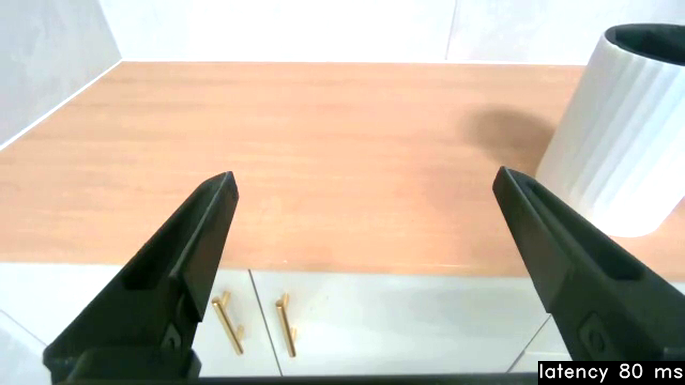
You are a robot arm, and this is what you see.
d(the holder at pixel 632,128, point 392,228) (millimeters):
264
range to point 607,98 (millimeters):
340
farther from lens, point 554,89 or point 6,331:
point 554,89
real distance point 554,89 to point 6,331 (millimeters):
1082
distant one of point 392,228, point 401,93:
point 401,93
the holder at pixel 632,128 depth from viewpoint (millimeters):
331
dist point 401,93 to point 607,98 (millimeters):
401
